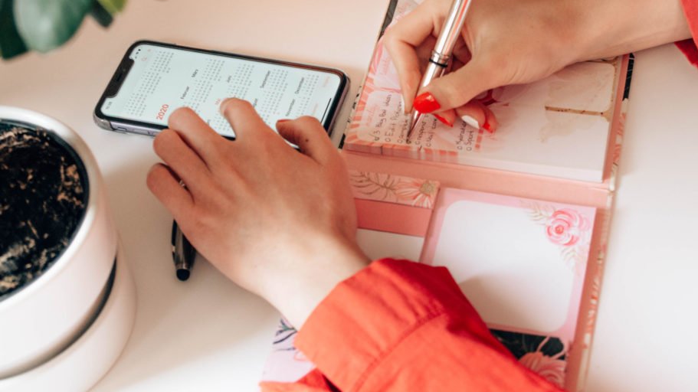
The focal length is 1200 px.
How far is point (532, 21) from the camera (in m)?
0.714
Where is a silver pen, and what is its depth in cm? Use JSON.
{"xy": [447, 36], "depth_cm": 68.5}
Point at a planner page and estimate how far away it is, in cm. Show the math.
Position in the image: (522, 111)
Edge pixels: (371, 60), (619, 97)
Span in pixels = √((619 - 371)² + (97 - 60)²) = 251 px
Real span ≈ 14.7 cm
Distance = focal length × real span / span in pixels = 1200 × 14.7 / 251 = 70.3 cm
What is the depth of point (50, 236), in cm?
54.8
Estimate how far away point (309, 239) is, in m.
0.617
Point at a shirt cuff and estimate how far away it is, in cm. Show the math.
Position in the image: (377, 318)
Edge pixels: (306, 356), (450, 276)
Span in pixels = √((450 - 306)² + (356 - 276)²) = 165 px
Real span ≈ 8.1 cm
Distance = focal length × real span / span in pixels = 1200 × 8.1 / 165 = 58.9 cm
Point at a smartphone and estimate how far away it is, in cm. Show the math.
Position in the image: (208, 85)
Edge pixels: (105, 90), (348, 88)
Span in pixels = √((348 - 105)² + (90 - 88)²) = 243 px
Real span ≈ 14.4 cm
Distance = focal length × real span / span in pixels = 1200 × 14.4 / 243 = 71.1 cm
